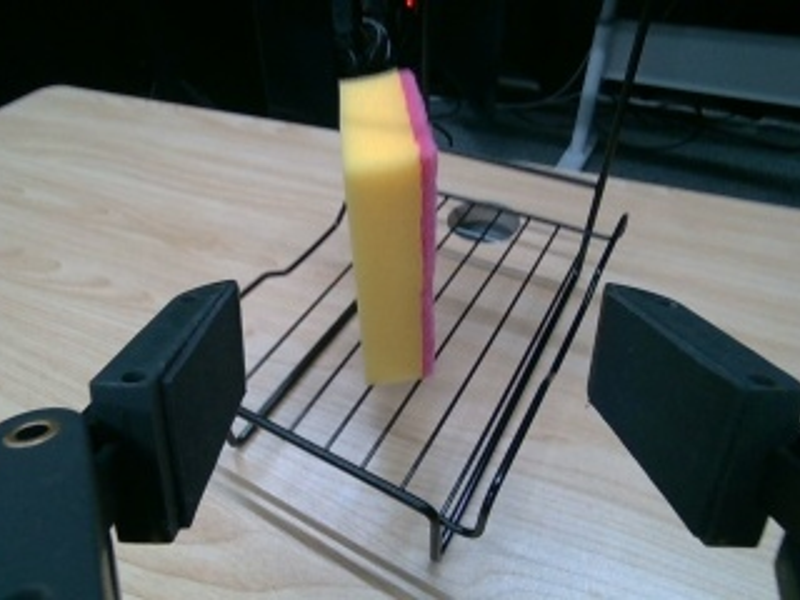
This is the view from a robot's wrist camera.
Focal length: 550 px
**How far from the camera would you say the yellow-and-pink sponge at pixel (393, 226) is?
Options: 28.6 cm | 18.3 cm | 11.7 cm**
18.3 cm

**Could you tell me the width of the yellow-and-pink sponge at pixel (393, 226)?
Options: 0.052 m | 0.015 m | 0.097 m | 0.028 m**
0.028 m

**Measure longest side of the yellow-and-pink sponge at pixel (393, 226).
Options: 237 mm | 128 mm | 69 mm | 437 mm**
128 mm

